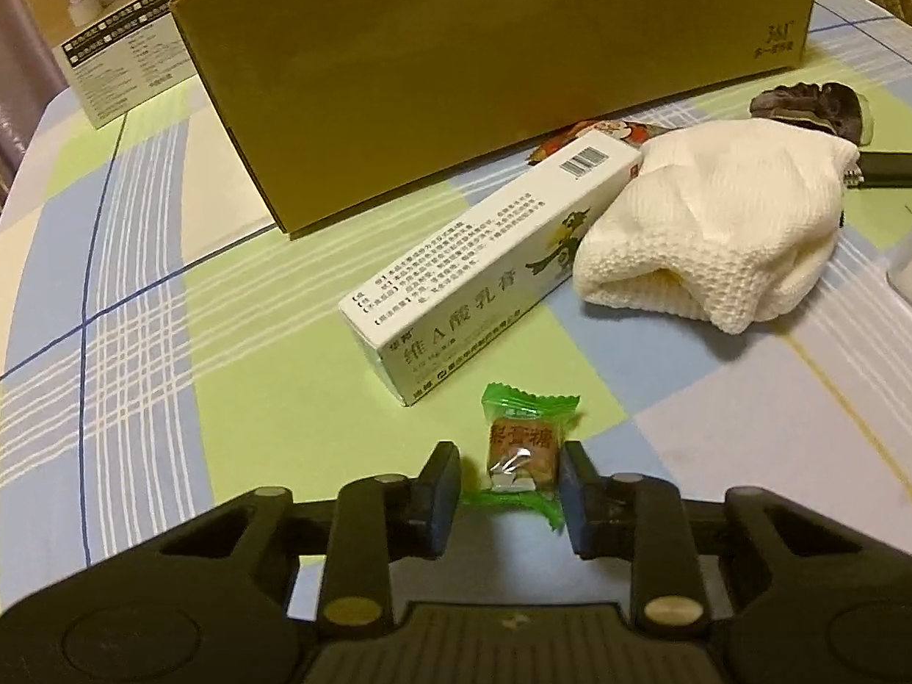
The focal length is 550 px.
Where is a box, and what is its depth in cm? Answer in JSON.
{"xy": [500, 32], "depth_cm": 21.4}
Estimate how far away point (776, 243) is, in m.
0.157
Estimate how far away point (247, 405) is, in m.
0.199
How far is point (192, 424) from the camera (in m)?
0.196
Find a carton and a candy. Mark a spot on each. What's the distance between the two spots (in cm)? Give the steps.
Carton: at (471, 275), depth ≈ 17.6 cm
Candy: at (526, 451), depth ≈ 15.2 cm
Difference across the image ≈ 5.4 cm
Depth difference = 17.6 - 15.2 = 2.4 cm
Distance = √(difference across the image² + depth difference²) = √(5.4² + 2.4²) = 5.9 cm
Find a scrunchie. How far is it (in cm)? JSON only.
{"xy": [816, 109], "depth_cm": 21.7}
